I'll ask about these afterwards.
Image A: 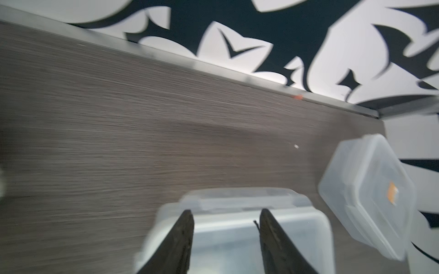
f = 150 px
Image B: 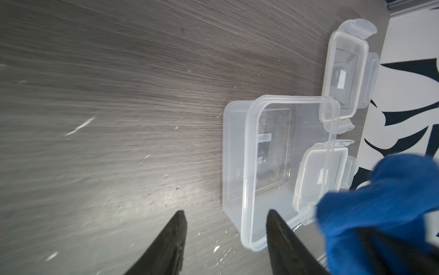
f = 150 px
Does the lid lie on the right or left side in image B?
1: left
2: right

2: right

